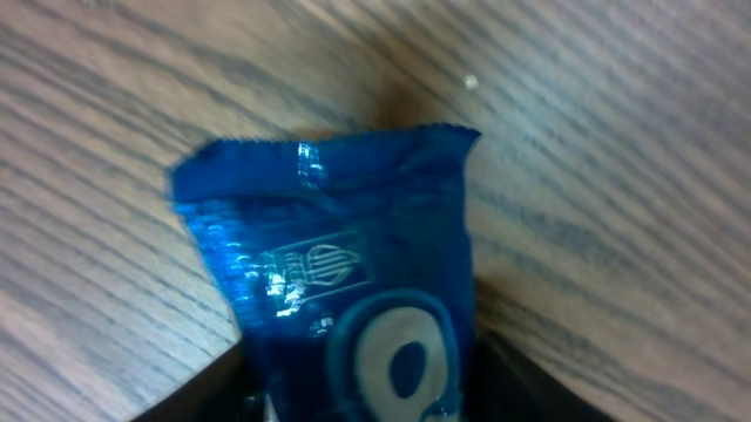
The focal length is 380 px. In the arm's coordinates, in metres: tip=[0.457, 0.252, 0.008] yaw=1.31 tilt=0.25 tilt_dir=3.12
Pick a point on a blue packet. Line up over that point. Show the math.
Blue packet: pixel (340, 292)
Going straight down, the gripper lands at: (371, 349)
Gap right in the image ~ -0.004 m
Gap up in the image ~ 0.024 m
Image right, in the arm's axes = (cos(yaw), sin(yaw)) = (cos(1.31), sin(1.31)) = (0.258, 0.966)
Image up, in the arm's axes = (-sin(yaw), cos(yaw)) = (-0.966, 0.258)
Move = gap right * image right + gap up * image up = -0.004 * (0.258, 0.966) + 0.024 * (-0.966, 0.258) = (-0.024, 0.002) m
Target = tip + move = (0.457, 0.252) + (-0.024, 0.002) = (0.433, 0.254) m
Distance to move = sqrt((-0.024)**2 + 0.002**2) = 0.024 m
Lined up before moving (within 0.02 m)? 0.024 >= 0.02, so no
